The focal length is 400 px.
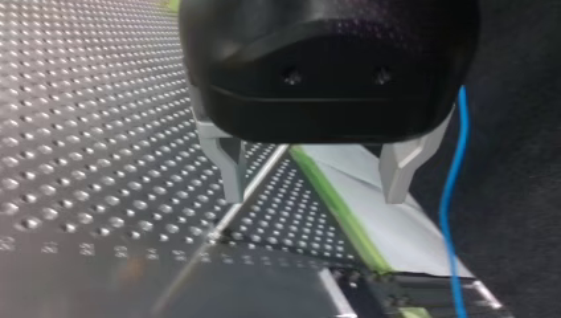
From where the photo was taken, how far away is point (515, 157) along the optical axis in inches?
27.50

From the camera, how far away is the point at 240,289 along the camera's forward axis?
0.282 metres

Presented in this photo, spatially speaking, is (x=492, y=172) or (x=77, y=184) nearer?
(x=77, y=184)

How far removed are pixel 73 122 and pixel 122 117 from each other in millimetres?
53

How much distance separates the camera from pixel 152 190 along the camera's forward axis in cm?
30.6

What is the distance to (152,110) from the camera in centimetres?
40.5

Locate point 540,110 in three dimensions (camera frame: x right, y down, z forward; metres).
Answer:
(0.439, -0.105, 0.694)

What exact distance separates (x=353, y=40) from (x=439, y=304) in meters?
0.497

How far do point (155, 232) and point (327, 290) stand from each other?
15.8 cm

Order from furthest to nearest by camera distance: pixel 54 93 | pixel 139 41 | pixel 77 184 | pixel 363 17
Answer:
pixel 139 41 > pixel 54 93 > pixel 77 184 > pixel 363 17

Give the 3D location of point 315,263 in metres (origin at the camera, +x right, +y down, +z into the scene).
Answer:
(0.028, 0.085, 0.372)

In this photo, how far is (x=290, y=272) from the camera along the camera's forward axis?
335 mm

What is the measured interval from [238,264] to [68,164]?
0.450 feet

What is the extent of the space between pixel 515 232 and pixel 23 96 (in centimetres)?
68.8

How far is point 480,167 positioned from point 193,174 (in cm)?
58.5

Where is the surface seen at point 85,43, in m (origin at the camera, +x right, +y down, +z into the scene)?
(-0.214, -0.137, 0.432)

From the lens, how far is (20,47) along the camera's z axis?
13.70 inches

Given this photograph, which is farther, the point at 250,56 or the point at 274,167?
the point at 274,167

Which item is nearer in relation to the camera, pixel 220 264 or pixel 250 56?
pixel 250 56

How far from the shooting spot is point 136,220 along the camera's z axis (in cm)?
27.1

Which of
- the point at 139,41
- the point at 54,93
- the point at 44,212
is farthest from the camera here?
the point at 139,41

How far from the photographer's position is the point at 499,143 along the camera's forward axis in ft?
2.406

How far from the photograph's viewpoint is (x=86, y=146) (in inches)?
11.78
